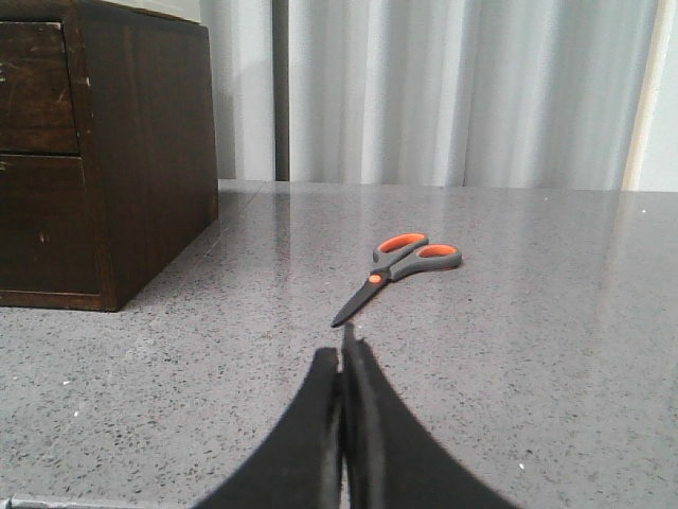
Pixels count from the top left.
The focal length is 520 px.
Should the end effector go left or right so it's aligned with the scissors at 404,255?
right
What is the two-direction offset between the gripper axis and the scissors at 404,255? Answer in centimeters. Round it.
6cm right, 11cm down
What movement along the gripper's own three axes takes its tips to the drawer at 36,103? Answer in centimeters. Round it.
19cm left, 4cm up, 24cm forward
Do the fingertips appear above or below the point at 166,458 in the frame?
above
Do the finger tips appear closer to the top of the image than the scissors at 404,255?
no
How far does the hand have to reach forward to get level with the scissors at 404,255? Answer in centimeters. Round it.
approximately 36cm
